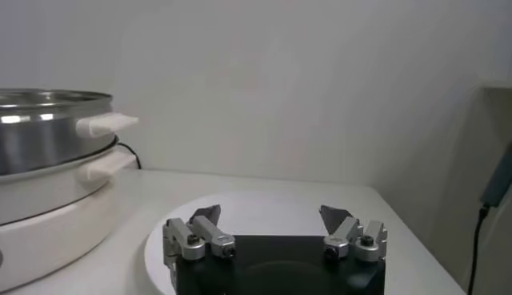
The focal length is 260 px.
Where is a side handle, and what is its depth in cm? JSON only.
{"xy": [106, 124], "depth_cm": 33.9}
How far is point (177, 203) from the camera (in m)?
0.55
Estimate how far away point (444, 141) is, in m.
0.65
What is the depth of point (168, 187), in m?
0.61
